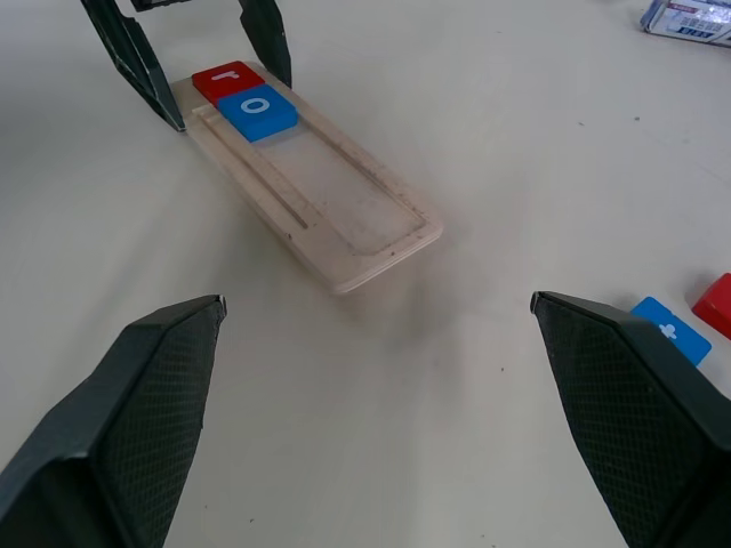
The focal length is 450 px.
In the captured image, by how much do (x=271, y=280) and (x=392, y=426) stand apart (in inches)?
3.23

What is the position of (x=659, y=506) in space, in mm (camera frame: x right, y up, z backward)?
(42, -32, -62)

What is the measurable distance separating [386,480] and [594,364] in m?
0.097

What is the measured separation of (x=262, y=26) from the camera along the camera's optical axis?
0.886 ft

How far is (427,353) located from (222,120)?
0.176 m

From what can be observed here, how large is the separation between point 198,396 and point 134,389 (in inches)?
0.95

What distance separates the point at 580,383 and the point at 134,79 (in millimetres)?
243

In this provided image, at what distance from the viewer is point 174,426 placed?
73 millimetres

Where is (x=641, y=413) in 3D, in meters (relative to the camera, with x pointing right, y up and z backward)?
(0.041, -0.021, -0.065)

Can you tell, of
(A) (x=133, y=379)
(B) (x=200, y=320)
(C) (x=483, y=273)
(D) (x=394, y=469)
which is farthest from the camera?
(C) (x=483, y=273)

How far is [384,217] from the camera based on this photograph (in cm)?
22.1

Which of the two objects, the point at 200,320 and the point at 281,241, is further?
the point at 281,241

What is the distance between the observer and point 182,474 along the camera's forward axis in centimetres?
7.6

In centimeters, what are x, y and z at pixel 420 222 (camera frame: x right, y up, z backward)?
(3.0, 2.5, -22.1)

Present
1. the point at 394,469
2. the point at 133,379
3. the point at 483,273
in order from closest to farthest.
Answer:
1. the point at 133,379
2. the point at 394,469
3. the point at 483,273

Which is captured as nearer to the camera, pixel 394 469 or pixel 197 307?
pixel 197 307

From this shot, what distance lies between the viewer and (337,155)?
9.79 inches

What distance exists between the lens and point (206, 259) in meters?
0.208

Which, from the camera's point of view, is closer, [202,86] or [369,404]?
[369,404]

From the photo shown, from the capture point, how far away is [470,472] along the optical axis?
0.508 feet

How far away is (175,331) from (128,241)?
0.518 ft

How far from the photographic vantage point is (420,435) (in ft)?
0.532

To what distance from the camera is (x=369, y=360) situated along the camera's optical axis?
180mm
